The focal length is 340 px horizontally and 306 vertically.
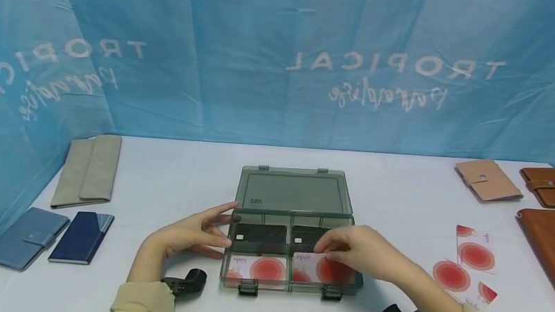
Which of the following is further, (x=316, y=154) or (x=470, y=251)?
(x=316, y=154)

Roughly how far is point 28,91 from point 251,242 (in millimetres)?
468

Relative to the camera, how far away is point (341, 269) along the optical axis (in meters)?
0.468

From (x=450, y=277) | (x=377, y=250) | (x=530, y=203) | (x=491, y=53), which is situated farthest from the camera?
(x=530, y=203)

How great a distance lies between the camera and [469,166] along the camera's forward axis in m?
0.681

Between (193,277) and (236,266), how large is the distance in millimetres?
69

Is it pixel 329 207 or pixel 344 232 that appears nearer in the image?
pixel 344 232

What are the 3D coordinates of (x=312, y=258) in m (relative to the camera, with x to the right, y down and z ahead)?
(0.050, 0.160, 0.471)

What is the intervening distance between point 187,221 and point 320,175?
0.914ft

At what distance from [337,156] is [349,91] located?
0.154m

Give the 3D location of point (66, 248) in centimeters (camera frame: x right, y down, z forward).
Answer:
(-32.4, 15.8, 51.1)

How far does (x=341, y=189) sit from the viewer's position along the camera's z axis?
62.5cm

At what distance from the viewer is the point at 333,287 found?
18.22 inches

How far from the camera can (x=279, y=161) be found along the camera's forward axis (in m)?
0.693

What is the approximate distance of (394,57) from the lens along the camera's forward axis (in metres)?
0.600

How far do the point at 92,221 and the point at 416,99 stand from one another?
0.622 metres

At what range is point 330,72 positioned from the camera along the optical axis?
0.620m

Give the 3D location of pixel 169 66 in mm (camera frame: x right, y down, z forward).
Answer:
(-199, -185, 627)

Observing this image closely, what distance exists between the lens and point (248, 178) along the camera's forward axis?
0.642 m

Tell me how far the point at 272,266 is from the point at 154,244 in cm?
17.6

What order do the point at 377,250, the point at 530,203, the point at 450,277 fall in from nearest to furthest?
the point at 377,250
the point at 450,277
the point at 530,203

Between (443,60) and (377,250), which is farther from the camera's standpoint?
(443,60)

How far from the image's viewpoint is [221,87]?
0.648 meters
